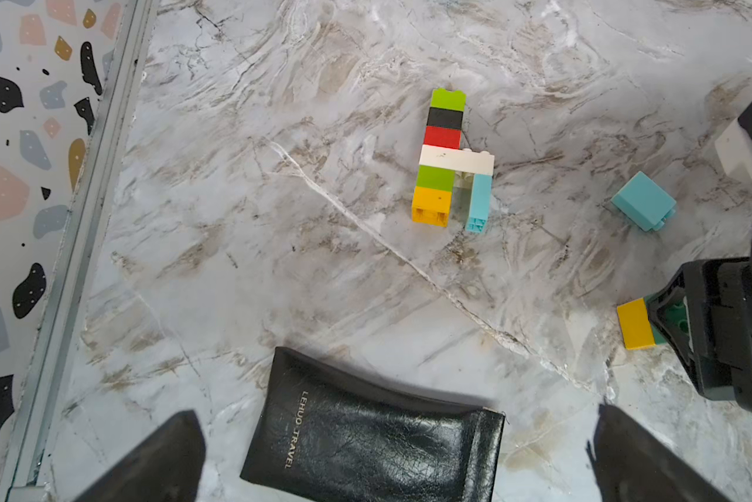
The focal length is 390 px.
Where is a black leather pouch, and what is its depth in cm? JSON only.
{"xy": [389, 455], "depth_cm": 27.8}
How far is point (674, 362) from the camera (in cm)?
31.0
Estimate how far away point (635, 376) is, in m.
0.308
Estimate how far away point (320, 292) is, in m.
0.341
